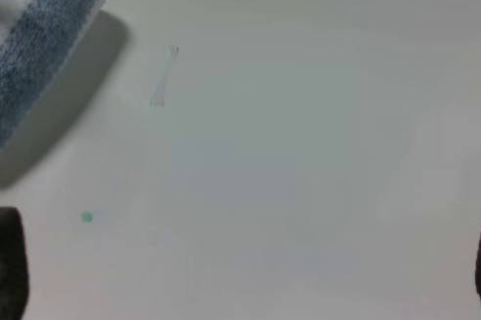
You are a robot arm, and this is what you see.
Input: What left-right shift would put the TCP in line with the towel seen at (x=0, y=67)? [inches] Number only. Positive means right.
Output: -6.2
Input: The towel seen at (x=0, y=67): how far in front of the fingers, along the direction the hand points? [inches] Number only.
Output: 10.8
